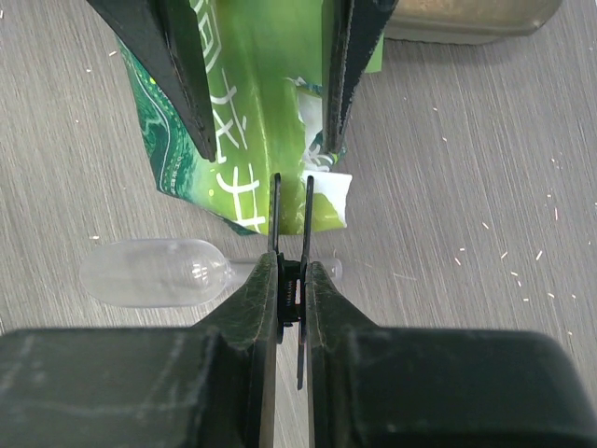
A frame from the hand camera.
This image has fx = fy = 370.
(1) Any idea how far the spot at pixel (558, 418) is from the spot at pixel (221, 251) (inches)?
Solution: They're about 13.7 in apart.
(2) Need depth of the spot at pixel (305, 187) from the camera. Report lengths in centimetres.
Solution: 18.1 cm or so.
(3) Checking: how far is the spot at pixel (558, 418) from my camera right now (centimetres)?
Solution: 3.0 cm or so.
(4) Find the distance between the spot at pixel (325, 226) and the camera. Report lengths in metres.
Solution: 0.186 m, roughly.
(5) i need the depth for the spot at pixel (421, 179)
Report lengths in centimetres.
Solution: Estimated at 39.5 cm.
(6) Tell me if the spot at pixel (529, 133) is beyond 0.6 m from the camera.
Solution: No
